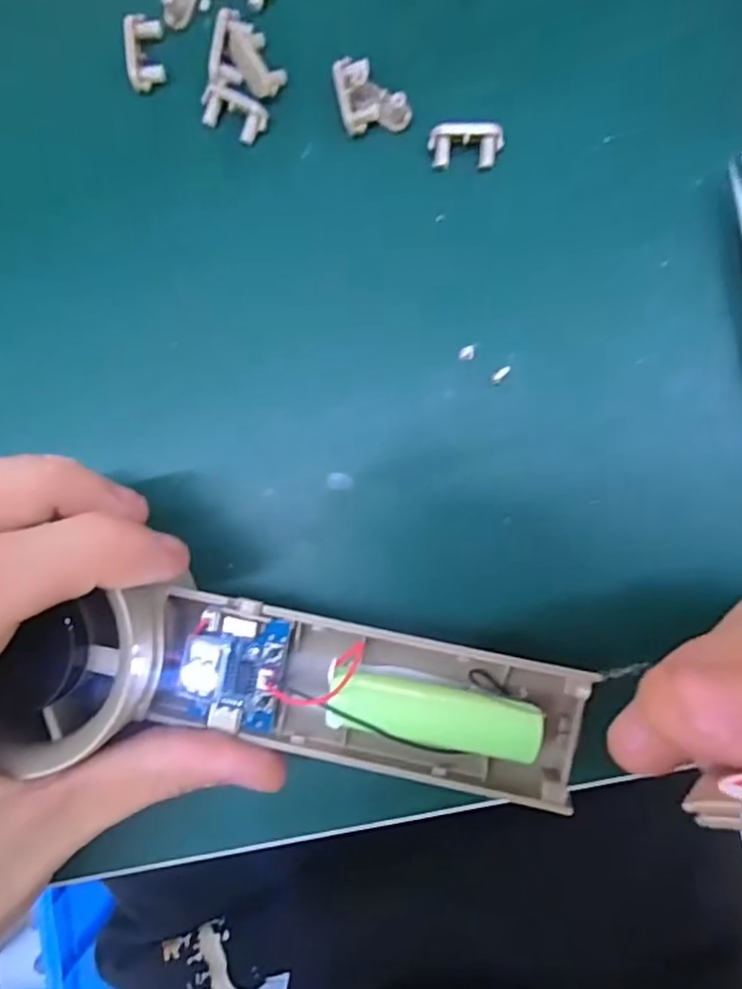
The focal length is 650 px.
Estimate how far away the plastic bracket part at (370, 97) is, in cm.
17.8
